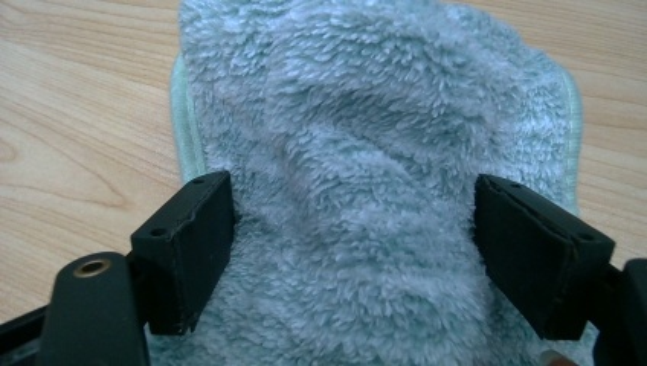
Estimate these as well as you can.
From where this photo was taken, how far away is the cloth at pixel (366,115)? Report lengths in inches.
3.5 in from the camera.
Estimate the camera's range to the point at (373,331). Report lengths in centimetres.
Maybe 7.5 cm.
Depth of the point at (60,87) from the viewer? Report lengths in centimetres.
13.6 cm, roughly.
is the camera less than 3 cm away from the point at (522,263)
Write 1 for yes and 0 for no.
0
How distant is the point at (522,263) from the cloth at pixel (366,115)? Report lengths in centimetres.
It comes to 5.1 cm.
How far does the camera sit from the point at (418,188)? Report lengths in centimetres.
9.0 cm.
